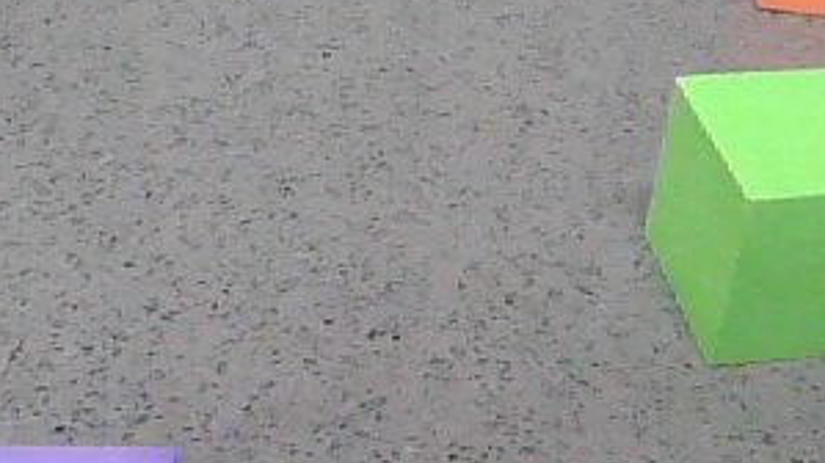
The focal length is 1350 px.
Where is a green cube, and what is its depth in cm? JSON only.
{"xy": [798, 194], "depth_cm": 36.0}
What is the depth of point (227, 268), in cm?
41.2
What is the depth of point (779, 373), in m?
0.392
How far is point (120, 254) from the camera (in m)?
0.415
